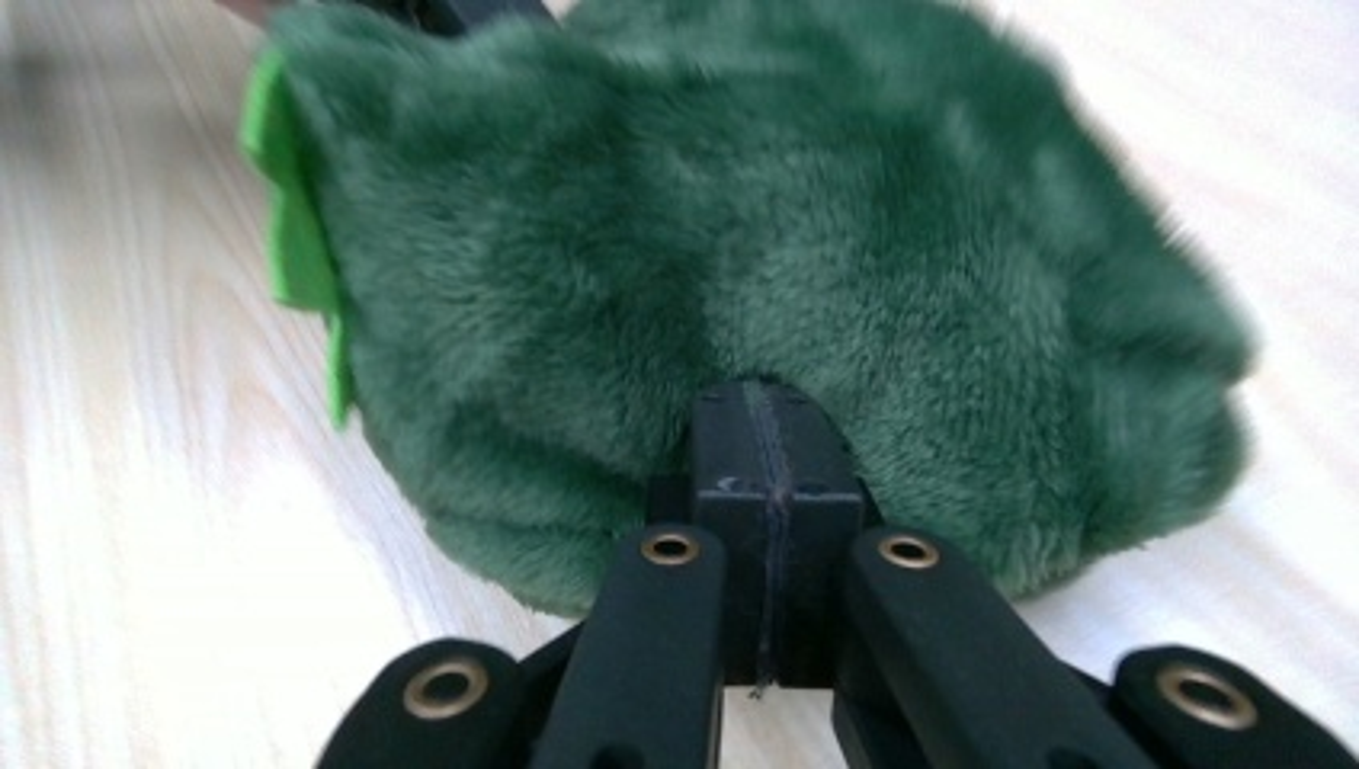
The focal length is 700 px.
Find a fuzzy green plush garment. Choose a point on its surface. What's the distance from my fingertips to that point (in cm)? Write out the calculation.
Where the fingertips would meet: at (733, 437), depth ~ 11.2 cm
Fuzzy green plush garment: at (658, 200), depth ~ 10.9 cm
Ahead = object depth - fingertip depth = 10.9 - 11.2 = -0.3 cm
Right of the fingertips ~ -1.2 cm
Down from the fingertips ~ -3.8 cm
Total distance = sqrt(ahead**2 + right**2 + down**2) = sqrt((-0.3)**2 + (-1.2)**2 + (-3.8)**2) = 4.0 cm
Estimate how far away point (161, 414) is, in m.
0.168
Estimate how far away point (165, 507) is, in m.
0.155
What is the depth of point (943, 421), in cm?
9.2
